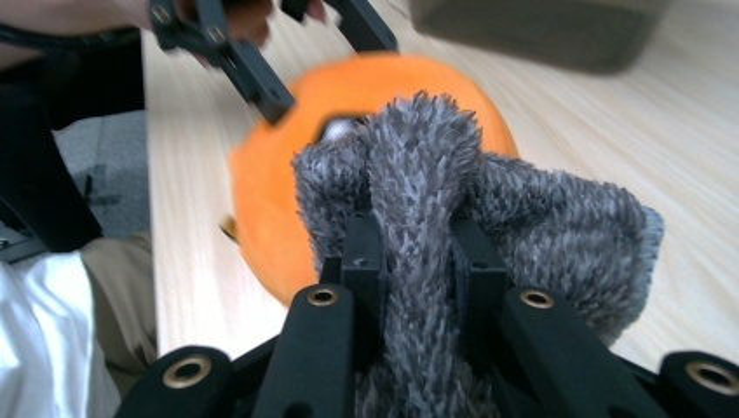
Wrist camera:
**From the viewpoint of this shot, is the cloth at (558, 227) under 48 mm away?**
No.

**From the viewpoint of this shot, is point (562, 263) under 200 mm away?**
Yes.

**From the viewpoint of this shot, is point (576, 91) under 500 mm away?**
Yes.

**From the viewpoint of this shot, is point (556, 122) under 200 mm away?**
No.

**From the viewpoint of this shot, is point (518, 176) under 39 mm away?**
No.

